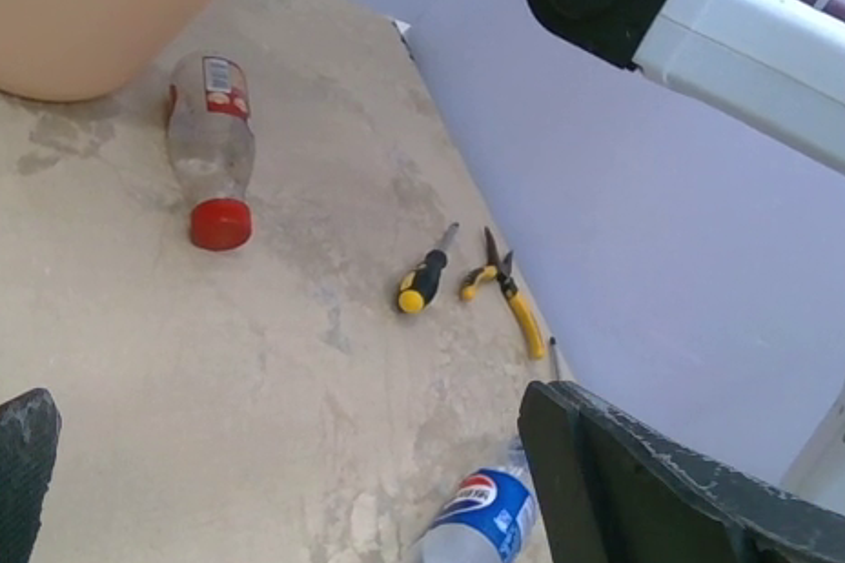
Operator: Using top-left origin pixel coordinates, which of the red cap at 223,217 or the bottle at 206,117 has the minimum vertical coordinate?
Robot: The bottle.
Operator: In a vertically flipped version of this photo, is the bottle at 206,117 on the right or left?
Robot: Left.
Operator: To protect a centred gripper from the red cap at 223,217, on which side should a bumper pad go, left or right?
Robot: Left.
